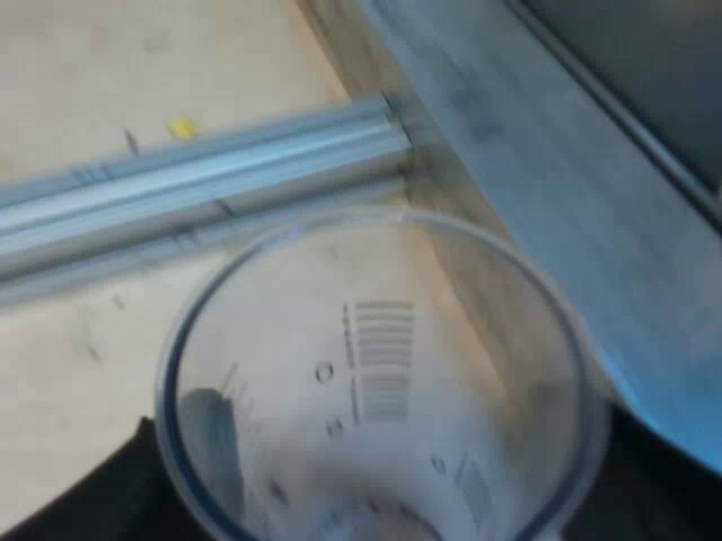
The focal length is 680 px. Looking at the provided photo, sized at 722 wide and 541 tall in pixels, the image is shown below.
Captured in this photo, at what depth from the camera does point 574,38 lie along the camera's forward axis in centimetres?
23.0

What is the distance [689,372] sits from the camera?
156mm

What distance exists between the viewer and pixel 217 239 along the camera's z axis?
0.246m

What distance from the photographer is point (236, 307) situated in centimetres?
9.8

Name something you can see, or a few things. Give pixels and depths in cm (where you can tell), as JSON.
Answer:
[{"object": "clear measuring glass", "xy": [382, 382]}, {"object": "espresso machine", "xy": [543, 169], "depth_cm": 19.9}, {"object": "silver aluminium rail", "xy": [202, 169], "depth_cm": 23.7}, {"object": "table", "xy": [69, 90], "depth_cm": 30.7}]

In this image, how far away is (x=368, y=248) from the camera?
0.103 m

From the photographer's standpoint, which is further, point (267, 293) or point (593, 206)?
point (593, 206)

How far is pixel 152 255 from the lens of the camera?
0.241 m

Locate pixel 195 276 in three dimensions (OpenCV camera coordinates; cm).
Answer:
(-6.1, -0.4, 23.9)

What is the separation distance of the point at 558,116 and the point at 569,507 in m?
0.163

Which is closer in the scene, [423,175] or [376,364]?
[376,364]

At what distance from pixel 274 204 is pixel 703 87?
140mm

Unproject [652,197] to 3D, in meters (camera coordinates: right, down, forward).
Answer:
(0.078, -0.025, 0.191)

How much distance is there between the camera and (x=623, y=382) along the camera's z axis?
154 mm

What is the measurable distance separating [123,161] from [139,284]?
43 millimetres

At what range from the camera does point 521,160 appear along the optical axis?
0.201 m

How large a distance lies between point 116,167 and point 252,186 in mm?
47

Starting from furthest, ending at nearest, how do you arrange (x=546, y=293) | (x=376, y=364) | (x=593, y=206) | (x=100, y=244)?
(x=100, y=244)
(x=593, y=206)
(x=376, y=364)
(x=546, y=293)
